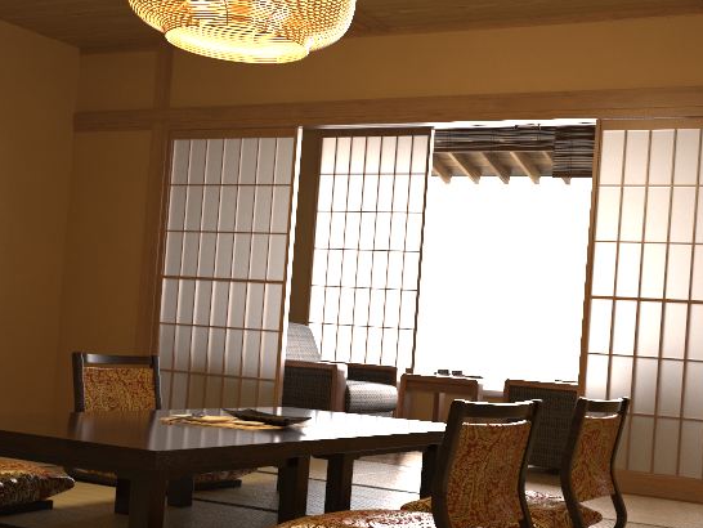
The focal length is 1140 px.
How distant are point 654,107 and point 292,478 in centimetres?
305

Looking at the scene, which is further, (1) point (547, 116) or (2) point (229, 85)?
(2) point (229, 85)

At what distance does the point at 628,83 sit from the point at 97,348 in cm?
387

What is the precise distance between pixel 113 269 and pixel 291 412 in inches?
122

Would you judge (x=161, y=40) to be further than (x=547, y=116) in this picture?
Yes

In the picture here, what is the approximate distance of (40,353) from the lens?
7.72 metres

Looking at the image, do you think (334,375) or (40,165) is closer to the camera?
(334,375)

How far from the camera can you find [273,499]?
4.76 metres

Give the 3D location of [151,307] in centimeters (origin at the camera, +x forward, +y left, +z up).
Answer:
(743, 126, -28)

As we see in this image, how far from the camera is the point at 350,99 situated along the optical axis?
22.3ft

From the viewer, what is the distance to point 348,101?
22.2 ft

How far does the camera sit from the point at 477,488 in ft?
10.3

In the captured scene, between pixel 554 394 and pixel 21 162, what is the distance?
12.2 ft

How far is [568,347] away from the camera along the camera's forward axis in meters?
14.1

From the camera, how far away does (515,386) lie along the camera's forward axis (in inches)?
253

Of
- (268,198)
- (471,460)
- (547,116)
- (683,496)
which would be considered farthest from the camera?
(268,198)

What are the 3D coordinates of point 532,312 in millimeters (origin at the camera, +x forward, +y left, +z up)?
(14390, -2301, -612)

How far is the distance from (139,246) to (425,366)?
8.08 meters

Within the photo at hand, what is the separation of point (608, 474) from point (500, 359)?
10.5m

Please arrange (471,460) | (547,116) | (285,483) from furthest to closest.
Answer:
1. (547,116)
2. (285,483)
3. (471,460)

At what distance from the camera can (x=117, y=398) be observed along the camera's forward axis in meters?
5.27

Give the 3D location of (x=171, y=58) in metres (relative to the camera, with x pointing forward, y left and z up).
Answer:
(7.53, 1.13, 1.30)

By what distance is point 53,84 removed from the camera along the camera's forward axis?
7.78 meters
